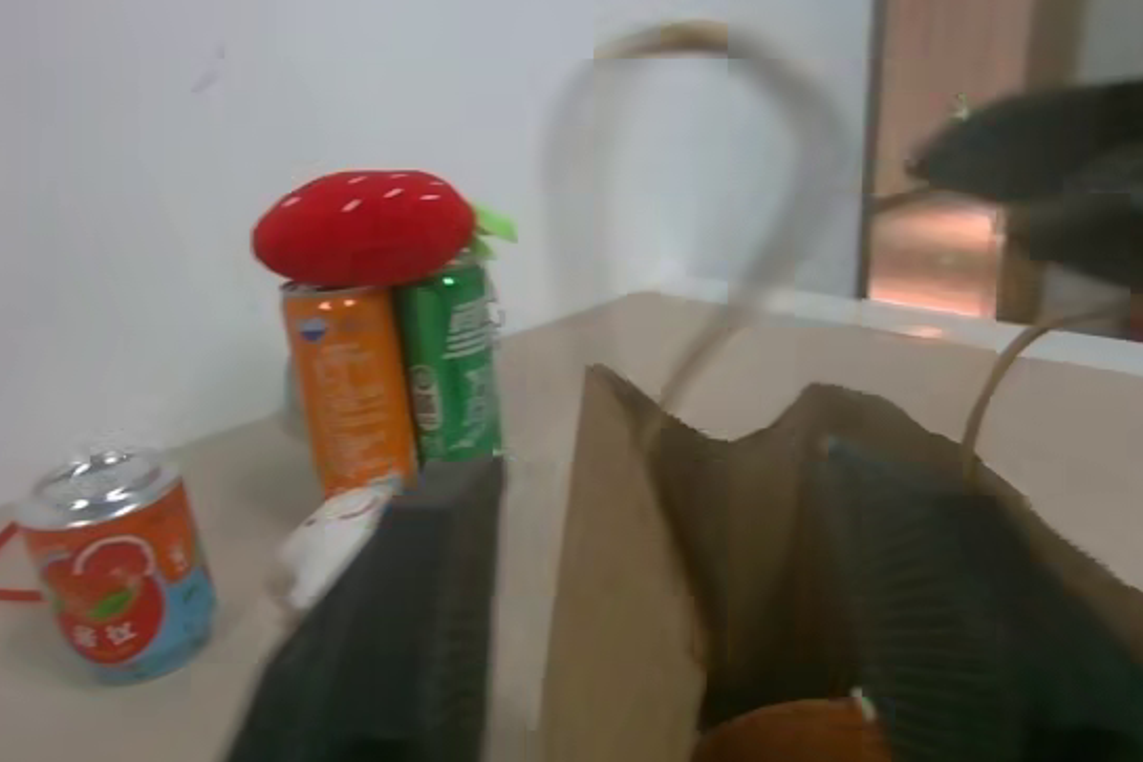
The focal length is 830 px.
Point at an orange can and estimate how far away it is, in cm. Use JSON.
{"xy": [338, 328], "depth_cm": 43.4}
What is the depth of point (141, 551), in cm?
35.7
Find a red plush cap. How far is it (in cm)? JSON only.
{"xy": [368, 227], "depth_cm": 42.0}
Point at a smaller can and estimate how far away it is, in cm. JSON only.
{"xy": [105, 521], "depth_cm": 34.9}
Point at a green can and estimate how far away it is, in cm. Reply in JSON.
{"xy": [447, 324], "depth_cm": 46.7}
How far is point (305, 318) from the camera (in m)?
0.431
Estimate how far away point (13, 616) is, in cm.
41.8
